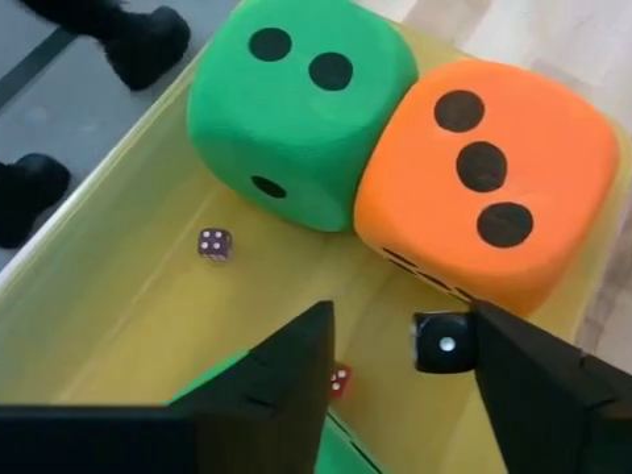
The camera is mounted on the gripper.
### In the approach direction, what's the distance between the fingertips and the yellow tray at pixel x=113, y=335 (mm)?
86

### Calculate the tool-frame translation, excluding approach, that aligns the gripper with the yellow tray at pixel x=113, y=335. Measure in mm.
left by 136, down by 61

